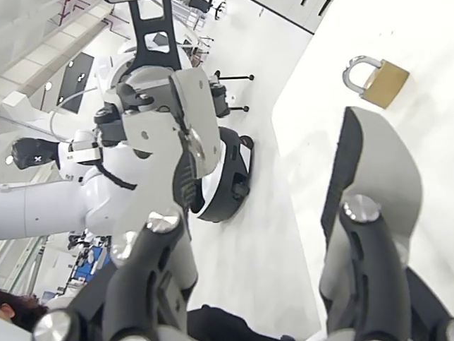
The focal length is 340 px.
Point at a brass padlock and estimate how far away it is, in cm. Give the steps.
Pixel: (383, 82)
Endpoints: (363, 98), (383, 59)
Apparent size = √((383 - 363)² + (98 - 59)²) = 44 px
Real size ≈ 4.1 cm
Distance from the camera = focal length · real size / apparent size = 340 · 4.1 / 44 = 31.7 cm
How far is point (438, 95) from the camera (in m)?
0.281
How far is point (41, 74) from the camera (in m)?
5.191
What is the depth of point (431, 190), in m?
0.254
